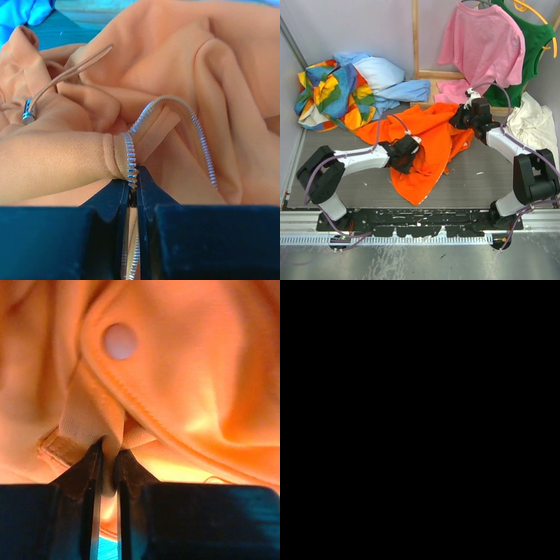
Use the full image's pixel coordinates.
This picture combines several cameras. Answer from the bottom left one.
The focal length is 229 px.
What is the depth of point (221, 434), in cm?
12.9
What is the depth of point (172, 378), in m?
0.114
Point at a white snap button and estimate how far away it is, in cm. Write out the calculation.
Pixel: (119, 341)
Edges: (107, 330), (131, 354)
Size in the image = √((131 - 107)² + (354 - 330)²) = 34 px
True size ≈ 1.6 cm
Distance = focal length · true size / size in the image = 229 · 1.6 / 34 = 10.8 cm
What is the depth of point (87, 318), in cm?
10.3
